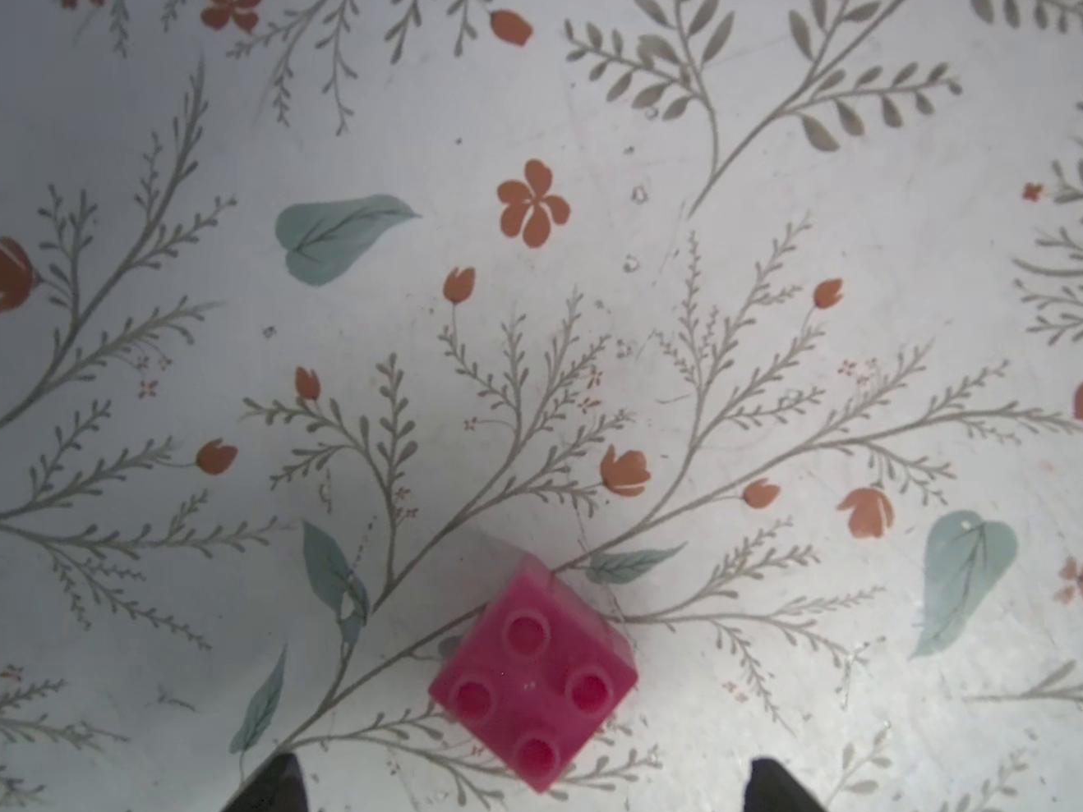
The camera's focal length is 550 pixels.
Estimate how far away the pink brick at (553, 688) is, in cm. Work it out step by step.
Real size: about 3.2 cm
Edge pixels: (474, 624), (601, 728)
Size in pixels = sqrt((601 - 474)^2 + (728 - 624)^2) = 164 px
Distance = focal length * real size / size in pixels = 550 * 3.2 / 164 = 10.7 cm
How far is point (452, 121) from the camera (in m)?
0.125
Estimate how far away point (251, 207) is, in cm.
12.8
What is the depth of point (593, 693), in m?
0.109
